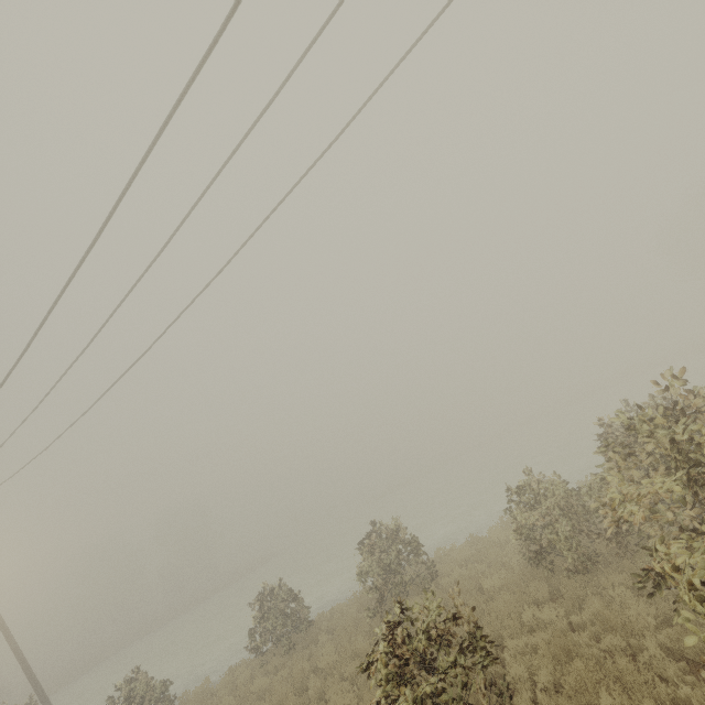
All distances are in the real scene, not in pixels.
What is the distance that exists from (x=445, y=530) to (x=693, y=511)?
19.0 metres

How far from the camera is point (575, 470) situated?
20234 millimetres

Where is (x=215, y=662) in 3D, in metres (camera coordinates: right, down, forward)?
(-7.14, 16.14, 18.34)

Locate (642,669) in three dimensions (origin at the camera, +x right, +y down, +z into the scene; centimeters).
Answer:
(446, 487, 542)

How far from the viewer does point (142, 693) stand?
472 inches

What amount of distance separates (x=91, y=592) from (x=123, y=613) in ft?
21.8

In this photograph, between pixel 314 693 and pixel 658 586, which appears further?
pixel 314 693

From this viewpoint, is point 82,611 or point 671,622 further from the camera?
point 82,611

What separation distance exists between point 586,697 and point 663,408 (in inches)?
187

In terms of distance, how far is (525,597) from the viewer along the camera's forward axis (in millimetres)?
8609

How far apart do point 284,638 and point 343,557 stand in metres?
18.3

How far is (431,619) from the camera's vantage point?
5375 mm

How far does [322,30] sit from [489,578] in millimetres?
13924

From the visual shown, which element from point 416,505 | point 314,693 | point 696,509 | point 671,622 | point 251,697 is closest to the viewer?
point 696,509

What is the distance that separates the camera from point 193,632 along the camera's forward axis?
97.5 feet

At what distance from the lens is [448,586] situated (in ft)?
39.3

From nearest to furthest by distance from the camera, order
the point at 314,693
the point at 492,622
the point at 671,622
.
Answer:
the point at 671,622 < the point at 492,622 < the point at 314,693

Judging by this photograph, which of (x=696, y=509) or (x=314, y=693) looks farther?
(x=314, y=693)

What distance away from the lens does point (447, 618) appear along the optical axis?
5617 mm

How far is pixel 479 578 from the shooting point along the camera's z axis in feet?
36.3
